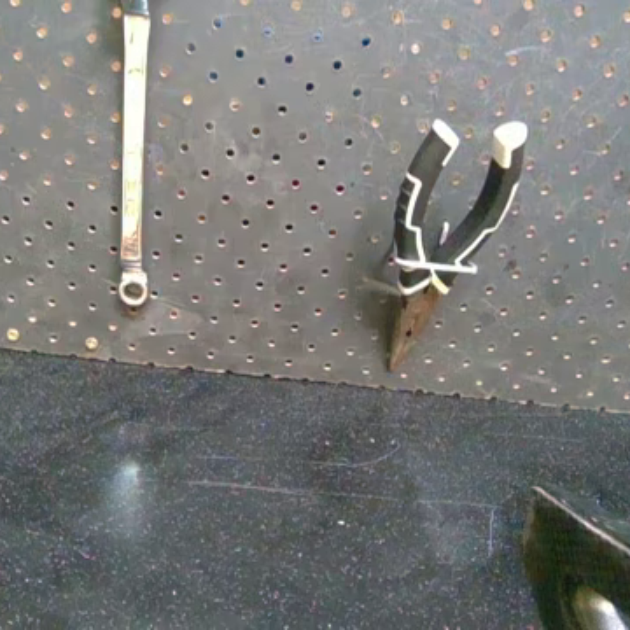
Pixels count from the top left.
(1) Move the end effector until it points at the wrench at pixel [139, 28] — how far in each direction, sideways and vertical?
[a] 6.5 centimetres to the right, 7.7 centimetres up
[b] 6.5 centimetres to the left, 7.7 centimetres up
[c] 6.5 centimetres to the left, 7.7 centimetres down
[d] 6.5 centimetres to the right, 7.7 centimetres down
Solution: [b] 6.5 centimetres to the left, 7.7 centimetres up
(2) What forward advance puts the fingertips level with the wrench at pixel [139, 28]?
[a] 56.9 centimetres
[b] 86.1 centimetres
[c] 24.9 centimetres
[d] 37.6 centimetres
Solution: [c] 24.9 centimetres
